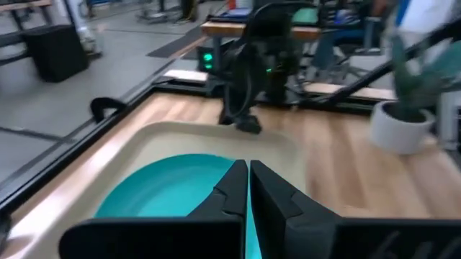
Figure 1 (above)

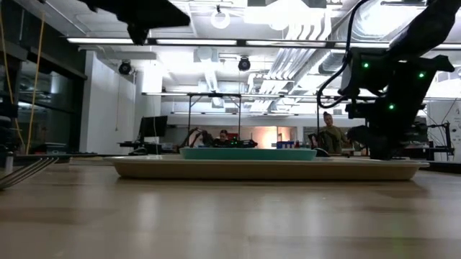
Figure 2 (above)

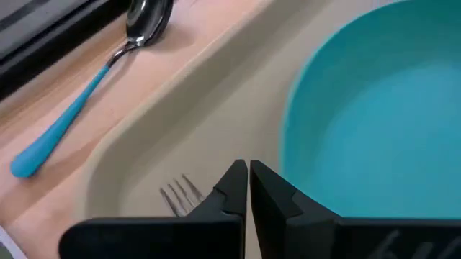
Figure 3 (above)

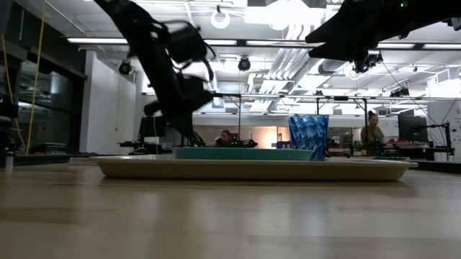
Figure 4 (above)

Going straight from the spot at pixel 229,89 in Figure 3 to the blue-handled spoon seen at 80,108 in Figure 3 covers 12.3 cm.
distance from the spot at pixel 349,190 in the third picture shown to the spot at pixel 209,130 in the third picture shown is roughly 10.9 cm
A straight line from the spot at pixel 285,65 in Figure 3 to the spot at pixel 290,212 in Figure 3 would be 15.5 cm long.
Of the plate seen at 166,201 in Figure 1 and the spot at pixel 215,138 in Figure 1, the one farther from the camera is the spot at pixel 215,138 in Figure 1.
